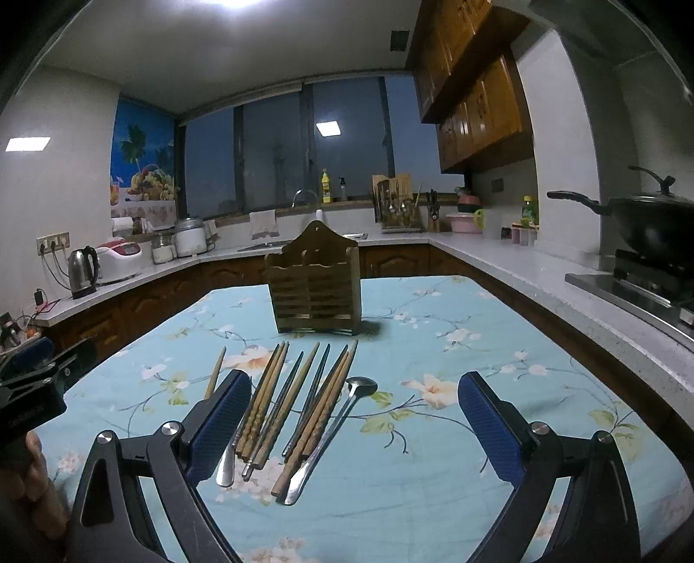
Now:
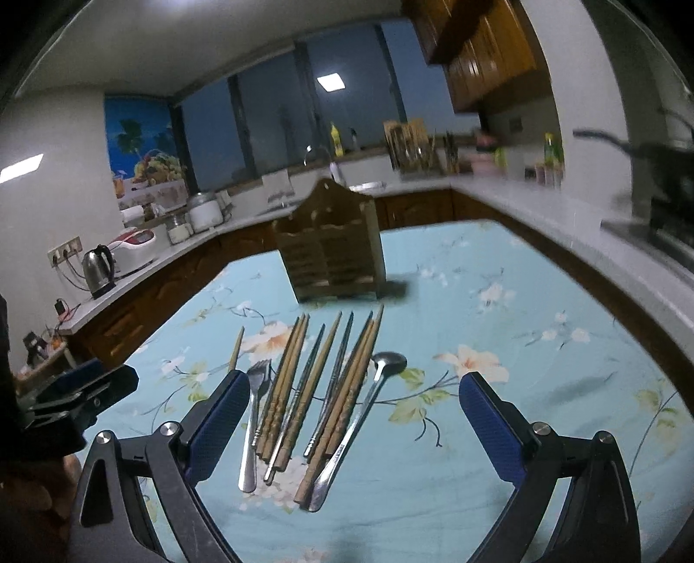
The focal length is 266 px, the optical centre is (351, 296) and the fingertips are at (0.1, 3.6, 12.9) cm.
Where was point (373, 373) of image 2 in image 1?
[346, 393]
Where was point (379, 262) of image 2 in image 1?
[357, 303]
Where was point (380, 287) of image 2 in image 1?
[356, 325]
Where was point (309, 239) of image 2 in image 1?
[298, 274]
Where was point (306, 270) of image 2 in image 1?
[290, 303]
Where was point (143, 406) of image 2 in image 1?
[121, 403]
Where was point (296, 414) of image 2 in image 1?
[274, 422]
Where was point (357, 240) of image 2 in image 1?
[340, 280]
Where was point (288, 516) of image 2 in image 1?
[265, 508]
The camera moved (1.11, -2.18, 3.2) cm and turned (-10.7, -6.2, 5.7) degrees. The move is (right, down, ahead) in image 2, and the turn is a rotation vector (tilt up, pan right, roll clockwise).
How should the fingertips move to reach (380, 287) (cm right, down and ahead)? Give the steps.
Same point in image 1: (356, 325)
Lens distortion: small
Without the rotation = (356, 325) rotated by (10.7, 6.2, -5.7) degrees = (385, 273)
Parallax in y = 273 − 287 = -14 px
Pixels from centre = 273 − 296 = -23 px
Depth = (focal length × move down − pixels from centre × move ahead) ÷ parallax = (266 × (-2.18) − (-23) × 3.2) ÷ (-14) = (-579.88 − (-73.6)) ÷ (-14) = -506.28 ÷ (-14) = 36.2 cm
Right of the camera = (x − centre x) × depth ÷ focal length = (380 − 351) × 36.2 ÷ 266 = 3.9 cm
Down from the camera = (y − centre y) × depth ÷ focal length = (287 − 296) × 36.2 ÷ 266 = -1.2 cm
From the fingertips = (right, down, depth) − fingertips = (3.9, -1.2, 36.2) − (0.1, 3.6, 12.9) = (3.8, -4.8, 23.3) cm
Between the fingers? no
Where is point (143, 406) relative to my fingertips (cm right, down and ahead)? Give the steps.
Same point in image 1: (121, 403)
Lens distortion: too large to triangulate
Depth by eye ≈ 21.3 cm
Right of the camera ≈ -23.6 cm
Down from the camera ≈ 12.6 cm
From the fingertips = (right, down, depth) − fingertips = (-23.6, 12.6, 21.3) − (0.1, 3.6, 12.9) = (-23.7, 9.0, 8.4) cm
Between the fingers? no
